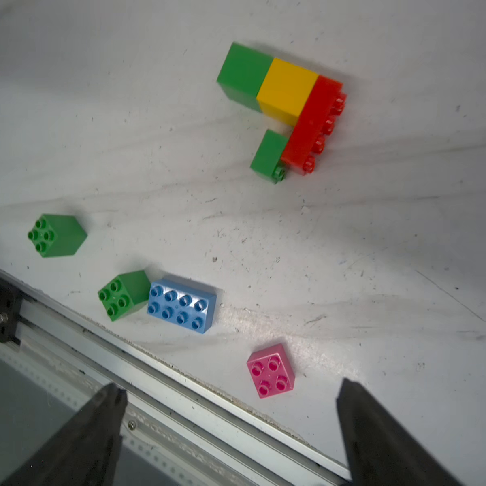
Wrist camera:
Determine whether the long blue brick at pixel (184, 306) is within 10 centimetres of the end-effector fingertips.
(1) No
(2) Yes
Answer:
(1) No
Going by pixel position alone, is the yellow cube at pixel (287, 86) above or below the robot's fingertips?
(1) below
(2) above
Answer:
(2) above
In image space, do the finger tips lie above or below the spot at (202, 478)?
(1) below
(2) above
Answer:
(2) above
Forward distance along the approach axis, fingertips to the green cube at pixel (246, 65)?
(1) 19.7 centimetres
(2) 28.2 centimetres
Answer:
(1) 19.7 centimetres
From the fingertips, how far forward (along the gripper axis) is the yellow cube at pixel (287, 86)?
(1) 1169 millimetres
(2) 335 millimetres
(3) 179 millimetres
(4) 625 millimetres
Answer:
(3) 179 millimetres
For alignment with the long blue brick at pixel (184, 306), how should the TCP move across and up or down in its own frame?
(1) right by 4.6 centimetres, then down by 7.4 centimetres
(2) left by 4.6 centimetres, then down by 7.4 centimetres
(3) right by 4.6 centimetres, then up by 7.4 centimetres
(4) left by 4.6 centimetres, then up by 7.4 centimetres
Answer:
(2) left by 4.6 centimetres, then down by 7.4 centimetres
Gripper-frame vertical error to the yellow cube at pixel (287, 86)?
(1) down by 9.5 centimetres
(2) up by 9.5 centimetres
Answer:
(2) up by 9.5 centimetres
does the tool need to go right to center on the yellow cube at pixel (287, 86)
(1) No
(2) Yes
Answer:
(2) Yes
